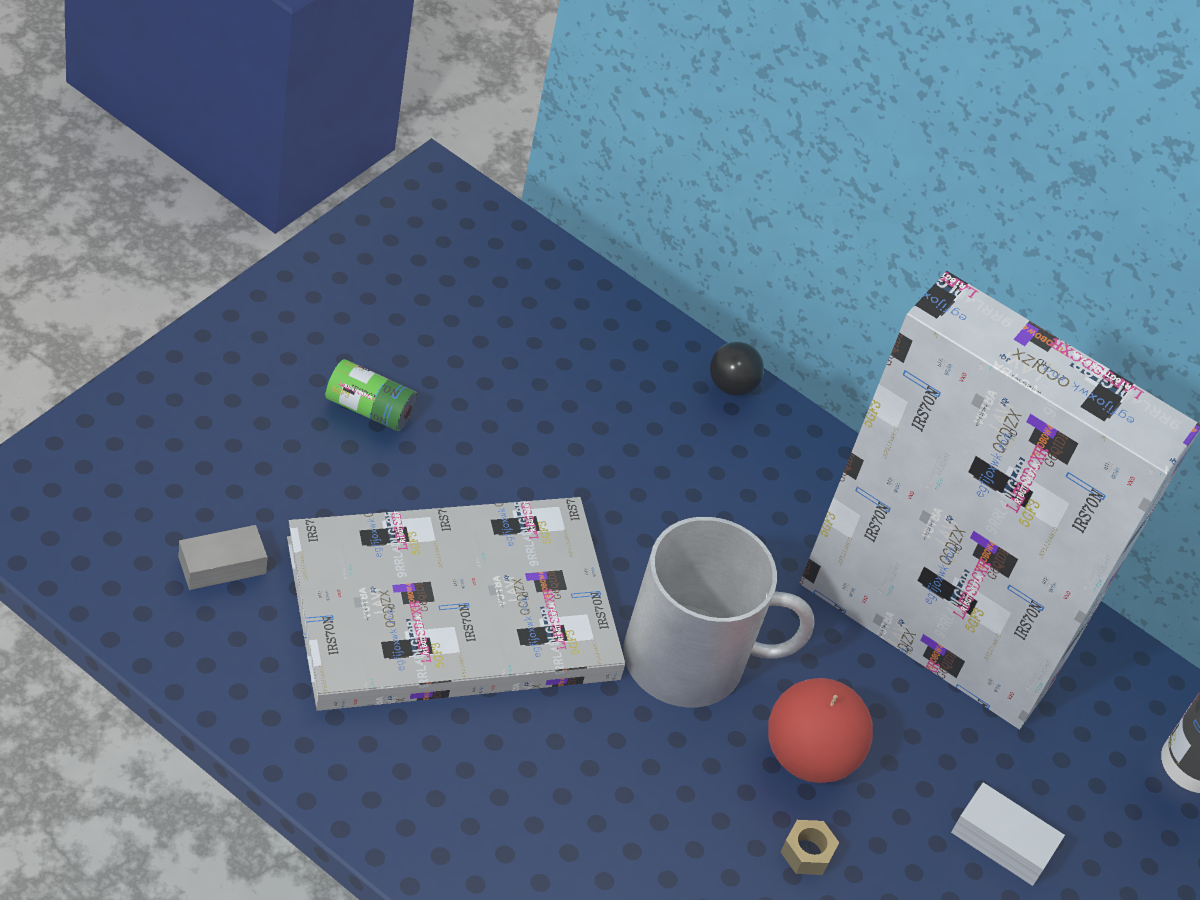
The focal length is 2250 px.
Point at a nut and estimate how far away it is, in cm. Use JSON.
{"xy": [813, 835], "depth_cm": 153.4}
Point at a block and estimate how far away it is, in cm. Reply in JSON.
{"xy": [1007, 833], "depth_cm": 154.3}
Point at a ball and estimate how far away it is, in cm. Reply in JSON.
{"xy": [737, 368], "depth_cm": 175.4}
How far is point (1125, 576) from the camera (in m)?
1.945
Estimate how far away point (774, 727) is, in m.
1.545
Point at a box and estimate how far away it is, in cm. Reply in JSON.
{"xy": [991, 497], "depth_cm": 150.2}
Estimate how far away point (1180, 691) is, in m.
1.674
